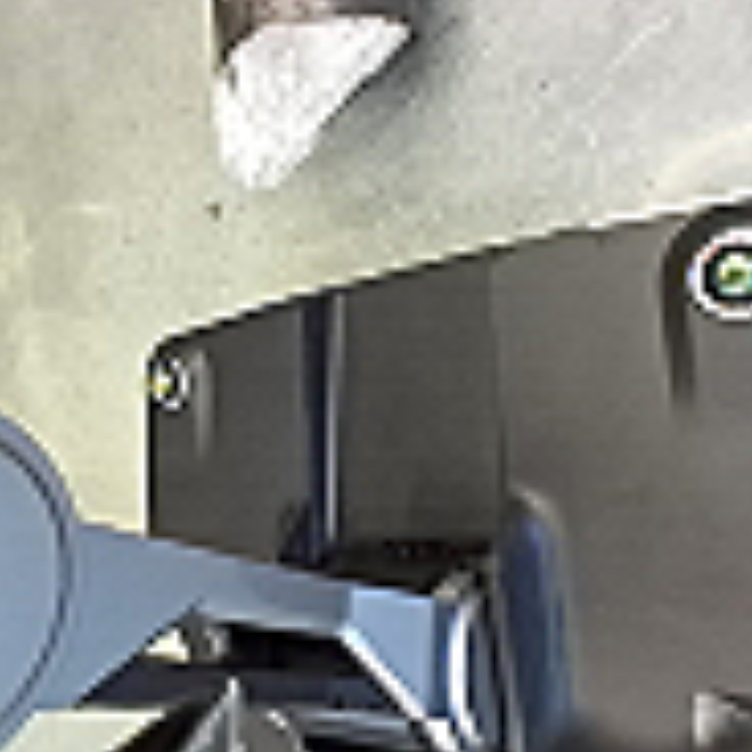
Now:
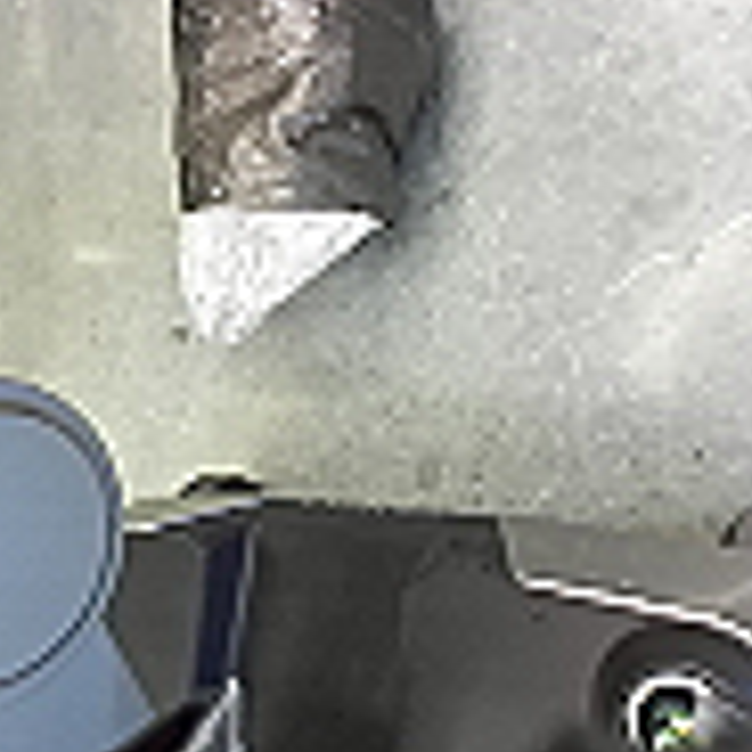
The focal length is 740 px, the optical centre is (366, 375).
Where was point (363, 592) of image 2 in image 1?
[444, 308]
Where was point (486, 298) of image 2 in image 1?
[503, 102]
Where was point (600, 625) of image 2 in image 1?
[655, 235]
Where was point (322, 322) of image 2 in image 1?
[352, 163]
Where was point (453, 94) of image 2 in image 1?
out of view
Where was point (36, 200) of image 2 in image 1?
[54, 121]
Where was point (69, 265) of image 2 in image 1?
[95, 174]
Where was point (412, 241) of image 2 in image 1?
[427, 69]
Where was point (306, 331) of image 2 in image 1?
[338, 174]
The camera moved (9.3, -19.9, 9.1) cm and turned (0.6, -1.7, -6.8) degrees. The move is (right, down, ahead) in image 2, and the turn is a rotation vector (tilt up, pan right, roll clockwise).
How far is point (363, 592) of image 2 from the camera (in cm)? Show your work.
Same point in image 1: (444, 308)
Lens distortion: small
Corrected for the turn = (444, 308) rotated by (-0.6, 1.7, 6.8) degrees = (473, 327)
Shift in y = 327 - 592 = -265 px
Pixels from centre = 327 - 375 = -48 px
Depth = (focal length · move down - pixels from centre · move ahead) / shift = (740 · (-19.9) - (-48) · 9.1) / (-265) = (-14726 - (-436.8)) / (-265) = -14289.2 / (-265) = 53.9 cm
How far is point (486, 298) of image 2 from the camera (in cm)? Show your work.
Same point in image 1: (503, 102)
Lens distortion: small
Corrected for the turn = (503, 102) rotated by (-0.6, 1.7, 6.8) degrees = (556, 128)
Shift in y = 128 - 298 = -170 px
Pixels from centre = 128 - 375 = -247 px
Depth = (focal length · move down - pixels from centre · move ahead) / shift = (740 · (-19.9) - (-247) · 9.1) / (-170) = (-14726 - (-2247.7)) / (-170) = -12478.3 / (-170) = 73.4 cm
